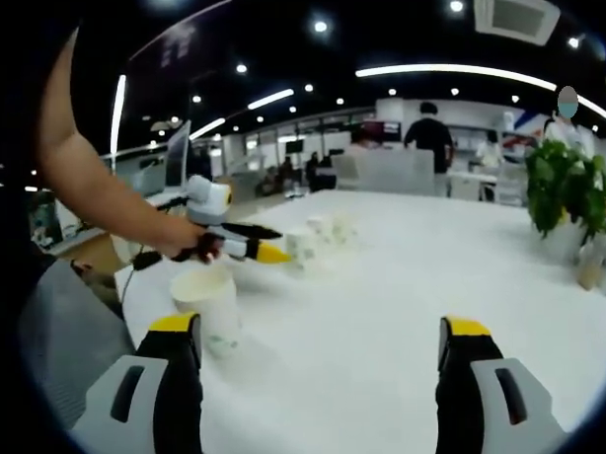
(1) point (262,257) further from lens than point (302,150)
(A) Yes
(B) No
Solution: (B)
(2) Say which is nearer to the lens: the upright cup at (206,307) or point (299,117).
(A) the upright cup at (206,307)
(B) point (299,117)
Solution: (A)
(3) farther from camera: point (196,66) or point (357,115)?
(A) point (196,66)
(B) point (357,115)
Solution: (B)
